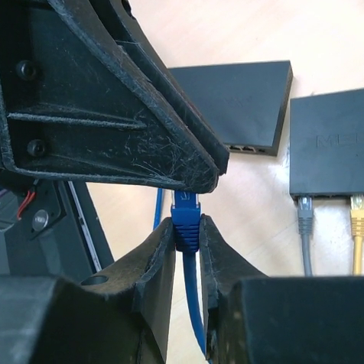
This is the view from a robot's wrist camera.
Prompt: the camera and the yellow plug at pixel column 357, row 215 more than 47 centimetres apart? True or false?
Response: false

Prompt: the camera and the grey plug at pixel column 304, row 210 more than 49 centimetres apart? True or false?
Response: false

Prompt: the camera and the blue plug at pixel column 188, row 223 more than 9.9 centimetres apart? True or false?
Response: true

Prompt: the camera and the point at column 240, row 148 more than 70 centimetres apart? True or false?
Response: false

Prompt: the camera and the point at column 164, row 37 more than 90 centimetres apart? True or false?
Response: false

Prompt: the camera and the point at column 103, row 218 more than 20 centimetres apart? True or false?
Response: true

